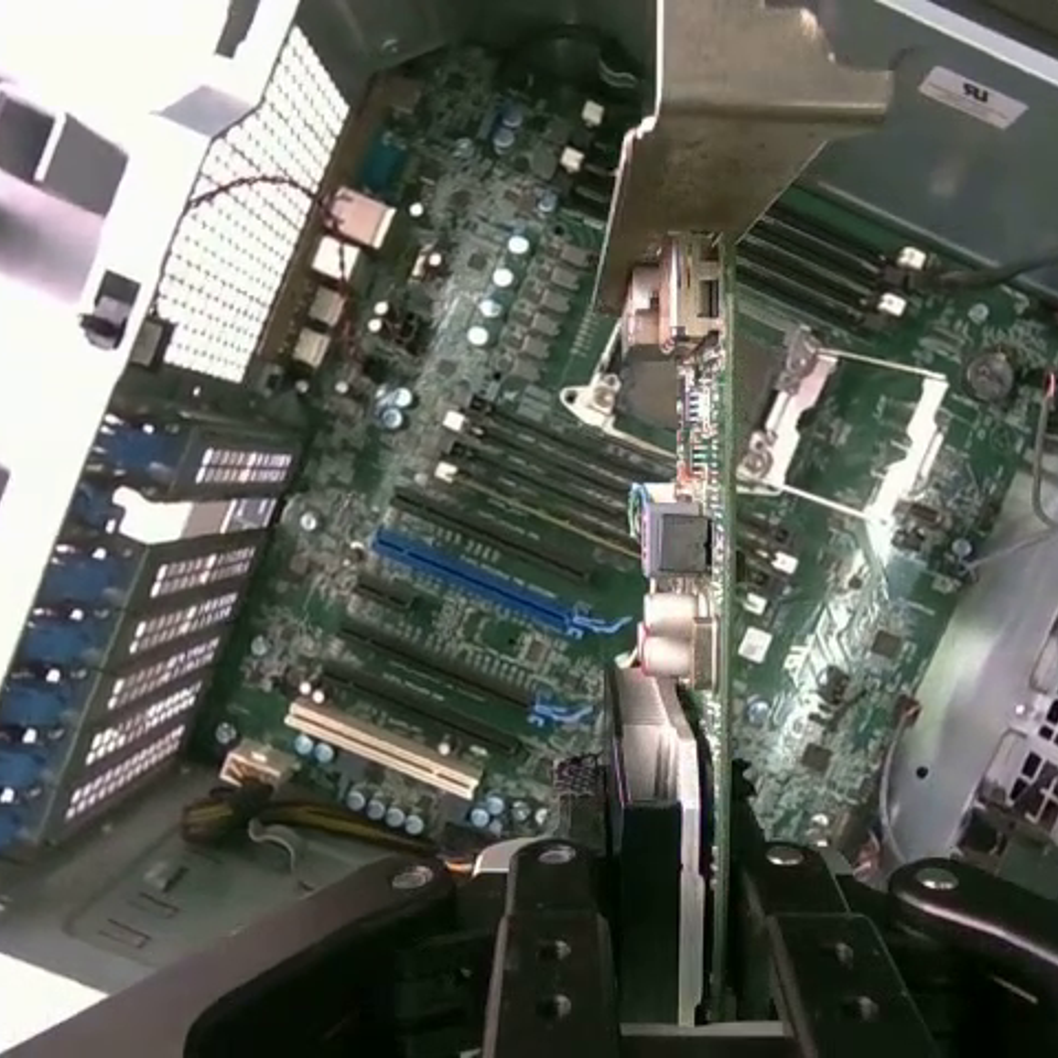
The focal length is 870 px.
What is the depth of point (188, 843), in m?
0.318
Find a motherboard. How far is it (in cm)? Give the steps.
Pixel: (441, 611)
Edges: (273, 366), (948, 613)
Apparent size = √((948 - 273)² + (613 - 366)²) = 719 px
True size ≈ 30.4 cm
Depth = focal length · true size / apparent size = 870 · 30.4 / 719 = 36.8 cm
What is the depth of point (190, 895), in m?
0.291
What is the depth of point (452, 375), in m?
0.365
